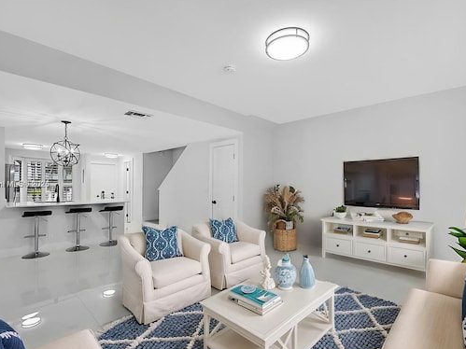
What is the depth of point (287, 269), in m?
2.082
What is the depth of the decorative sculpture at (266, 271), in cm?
210.3
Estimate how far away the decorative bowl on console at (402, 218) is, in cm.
359.9
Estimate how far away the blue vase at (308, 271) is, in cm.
210.2
